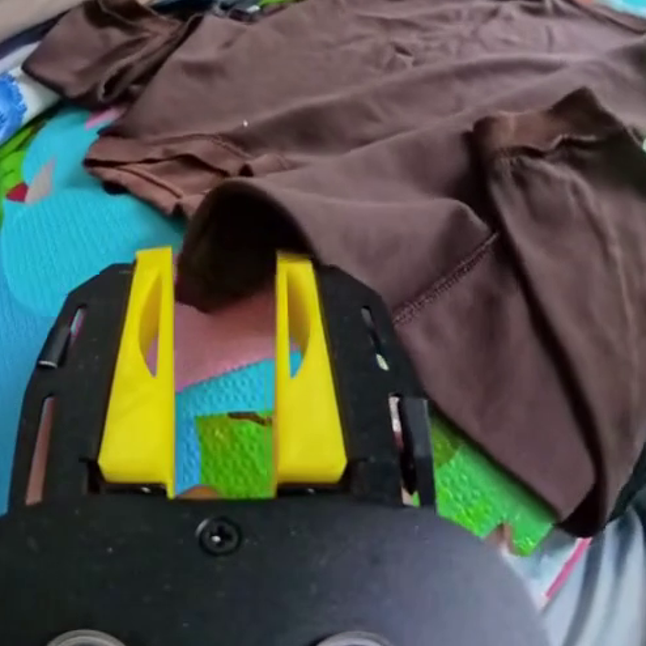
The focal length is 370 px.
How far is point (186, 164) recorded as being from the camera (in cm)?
33.1

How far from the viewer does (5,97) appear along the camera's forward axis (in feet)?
1.144

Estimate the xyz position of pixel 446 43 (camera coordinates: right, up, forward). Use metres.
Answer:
(0.193, 0.359, 0.402)

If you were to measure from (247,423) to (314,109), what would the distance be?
0.311m

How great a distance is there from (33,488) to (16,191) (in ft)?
1.634

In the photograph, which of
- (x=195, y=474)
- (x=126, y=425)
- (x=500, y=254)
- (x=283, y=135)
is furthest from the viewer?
(x=283, y=135)

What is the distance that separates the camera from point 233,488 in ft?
0.734

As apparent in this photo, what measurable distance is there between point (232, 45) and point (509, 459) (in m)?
0.545

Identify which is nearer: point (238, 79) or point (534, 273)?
point (534, 273)

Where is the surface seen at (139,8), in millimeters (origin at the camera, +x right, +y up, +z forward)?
(-264, 486, 380)

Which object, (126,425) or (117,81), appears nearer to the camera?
(126,425)

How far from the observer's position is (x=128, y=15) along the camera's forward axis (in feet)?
1.256

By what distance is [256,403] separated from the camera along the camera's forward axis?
0.246 m

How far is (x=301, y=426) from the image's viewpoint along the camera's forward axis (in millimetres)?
75

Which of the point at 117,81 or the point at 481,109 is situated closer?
the point at 481,109

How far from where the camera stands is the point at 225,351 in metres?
0.261

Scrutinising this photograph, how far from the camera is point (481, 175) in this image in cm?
28.9

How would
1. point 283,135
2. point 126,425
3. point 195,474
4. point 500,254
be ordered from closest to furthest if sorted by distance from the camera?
point 126,425
point 195,474
point 500,254
point 283,135

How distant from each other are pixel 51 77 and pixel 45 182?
0.685ft

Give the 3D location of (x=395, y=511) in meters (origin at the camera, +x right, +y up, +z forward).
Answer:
(0.013, -0.032, 0.060)

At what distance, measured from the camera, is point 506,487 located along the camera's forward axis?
0.225 metres

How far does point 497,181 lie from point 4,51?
2.331 ft

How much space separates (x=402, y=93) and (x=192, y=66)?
26.4 centimetres
